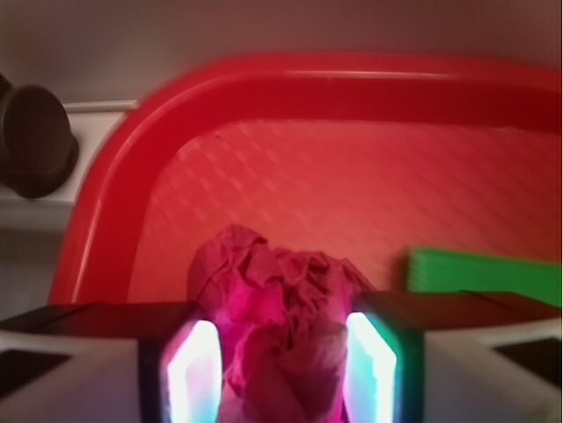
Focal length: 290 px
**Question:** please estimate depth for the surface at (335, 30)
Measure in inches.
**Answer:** 3.9

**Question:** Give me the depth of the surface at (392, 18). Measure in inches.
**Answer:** 3.6

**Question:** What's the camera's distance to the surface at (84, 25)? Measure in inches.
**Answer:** 4.1

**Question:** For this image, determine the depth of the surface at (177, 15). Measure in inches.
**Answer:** 3.9

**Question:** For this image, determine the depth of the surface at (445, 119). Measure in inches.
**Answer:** 4.1

